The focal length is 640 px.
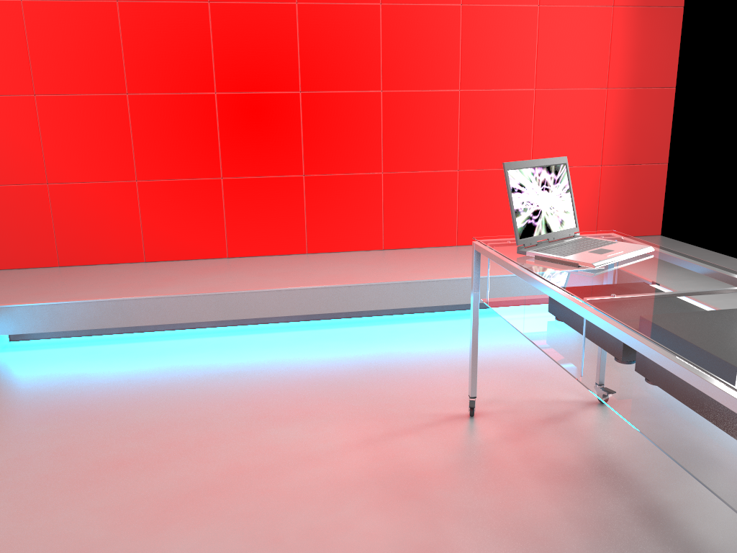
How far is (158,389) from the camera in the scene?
273cm

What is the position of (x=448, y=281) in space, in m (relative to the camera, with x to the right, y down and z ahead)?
(0.43, 0.03, 3.46)

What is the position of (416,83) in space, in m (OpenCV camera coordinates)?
(0.30, -1.20, 3.95)

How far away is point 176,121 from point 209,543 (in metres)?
2.70

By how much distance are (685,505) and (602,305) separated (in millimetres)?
819

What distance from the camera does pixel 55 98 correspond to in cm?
363

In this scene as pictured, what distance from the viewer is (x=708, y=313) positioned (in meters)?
1.42

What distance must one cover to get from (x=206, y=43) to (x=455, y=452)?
9.05ft

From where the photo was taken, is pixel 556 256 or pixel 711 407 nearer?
pixel 711 407

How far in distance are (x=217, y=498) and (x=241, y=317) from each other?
4.77 feet

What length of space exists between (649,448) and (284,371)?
1.52 meters

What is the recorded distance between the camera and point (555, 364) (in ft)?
9.56

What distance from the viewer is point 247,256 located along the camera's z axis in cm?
404

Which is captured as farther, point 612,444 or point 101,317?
point 101,317

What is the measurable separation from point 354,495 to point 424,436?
17.0 inches

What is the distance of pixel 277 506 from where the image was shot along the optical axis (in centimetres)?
190

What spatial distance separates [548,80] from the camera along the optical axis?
4.09 meters

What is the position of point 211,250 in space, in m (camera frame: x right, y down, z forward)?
(-0.98, -0.16, 3.99)

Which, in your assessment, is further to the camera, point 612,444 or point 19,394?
point 19,394

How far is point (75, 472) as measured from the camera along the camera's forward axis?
2100mm

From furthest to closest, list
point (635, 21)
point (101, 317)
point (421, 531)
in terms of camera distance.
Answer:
1. point (635, 21)
2. point (101, 317)
3. point (421, 531)

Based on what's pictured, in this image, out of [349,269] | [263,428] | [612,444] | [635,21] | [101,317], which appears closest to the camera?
[612,444]

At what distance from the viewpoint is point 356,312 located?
11.9ft
